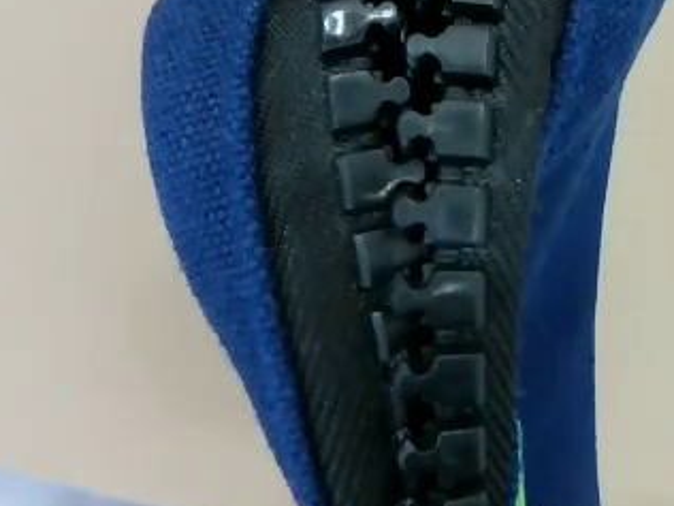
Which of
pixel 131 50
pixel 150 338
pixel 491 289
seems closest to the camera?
pixel 491 289

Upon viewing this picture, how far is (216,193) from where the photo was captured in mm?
77

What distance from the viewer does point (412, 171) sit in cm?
7.3

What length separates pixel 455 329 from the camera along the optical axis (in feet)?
0.24

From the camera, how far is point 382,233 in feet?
0.24

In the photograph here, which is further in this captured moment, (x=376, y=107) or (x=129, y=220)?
(x=129, y=220)

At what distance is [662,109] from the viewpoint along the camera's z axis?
0.37m

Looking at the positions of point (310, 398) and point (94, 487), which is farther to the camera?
point (94, 487)

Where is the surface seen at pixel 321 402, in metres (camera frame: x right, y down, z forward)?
(-0.002, 0.015, 0.076)

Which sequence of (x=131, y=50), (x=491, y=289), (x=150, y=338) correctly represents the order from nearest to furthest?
(x=491, y=289), (x=131, y=50), (x=150, y=338)

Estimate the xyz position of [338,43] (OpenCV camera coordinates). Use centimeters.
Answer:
(0.0, -2.0, 7.4)

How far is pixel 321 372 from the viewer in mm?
76

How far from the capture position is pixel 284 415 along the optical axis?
0.254ft

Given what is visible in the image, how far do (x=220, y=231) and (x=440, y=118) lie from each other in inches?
0.97

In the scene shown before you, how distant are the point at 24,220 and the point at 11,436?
0.14 metres

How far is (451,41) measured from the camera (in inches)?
2.87

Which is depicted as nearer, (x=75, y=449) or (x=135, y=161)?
(x=135, y=161)

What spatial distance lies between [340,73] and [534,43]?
0.067 ft

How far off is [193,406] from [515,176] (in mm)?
389

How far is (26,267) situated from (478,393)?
39.9 centimetres

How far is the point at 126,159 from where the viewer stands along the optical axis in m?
0.40

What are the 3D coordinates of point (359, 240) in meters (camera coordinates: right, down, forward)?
(0.002, -0.001, 0.074)
